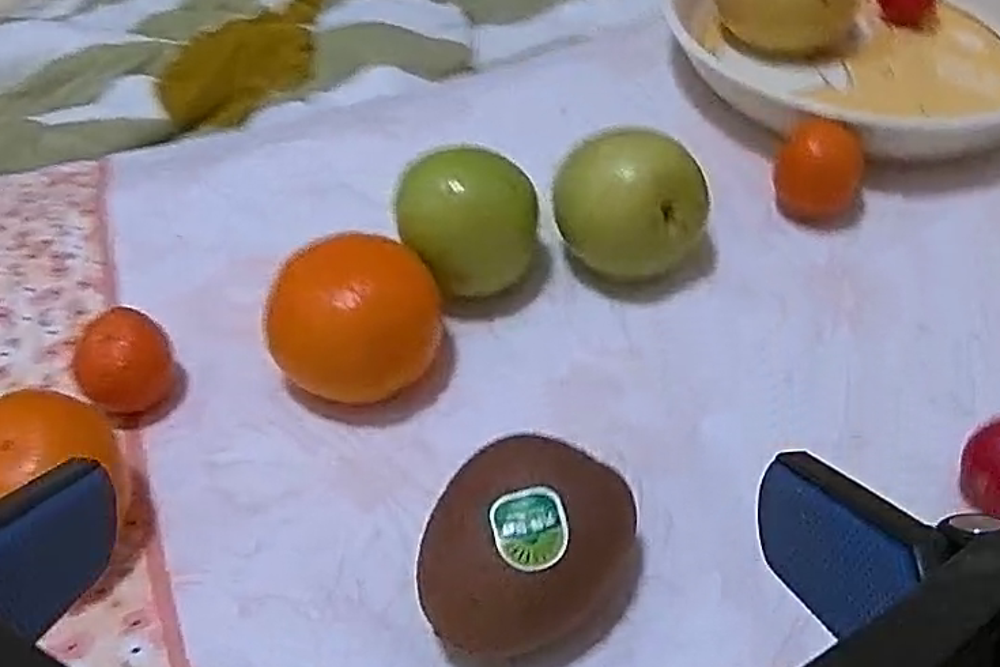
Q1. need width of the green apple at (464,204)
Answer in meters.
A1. ~0.049 m

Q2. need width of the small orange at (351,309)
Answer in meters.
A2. ~0.056 m

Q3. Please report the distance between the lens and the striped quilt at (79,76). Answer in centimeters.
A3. ~86.4 cm

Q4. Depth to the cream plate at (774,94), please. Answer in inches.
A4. ~15.1 in

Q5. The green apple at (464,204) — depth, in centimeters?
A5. ~34.1 cm

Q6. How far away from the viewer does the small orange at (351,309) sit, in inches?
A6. ~12.3 in

